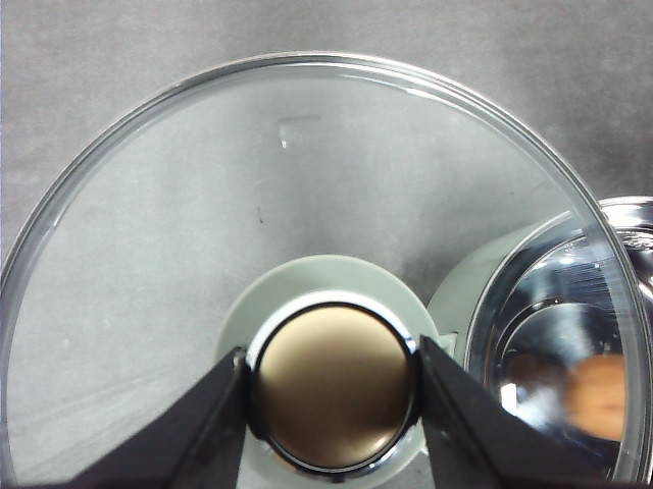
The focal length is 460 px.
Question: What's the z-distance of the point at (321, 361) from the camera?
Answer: Roughly 11.4 centimetres.

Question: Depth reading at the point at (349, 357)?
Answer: Roughly 11.4 centimetres.

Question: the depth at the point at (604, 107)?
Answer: Roughly 45.9 centimetres.

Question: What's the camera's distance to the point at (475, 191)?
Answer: Roughly 43.5 centimetres.

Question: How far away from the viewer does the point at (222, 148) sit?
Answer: Roughly 43.4 centimetres.

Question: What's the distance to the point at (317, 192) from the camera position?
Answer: Roughly 42.9 centimetres.

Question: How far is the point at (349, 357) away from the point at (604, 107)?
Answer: Roughly 46.1 centimetres.

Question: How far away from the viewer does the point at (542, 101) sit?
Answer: Roughly 45.8 centimetres.

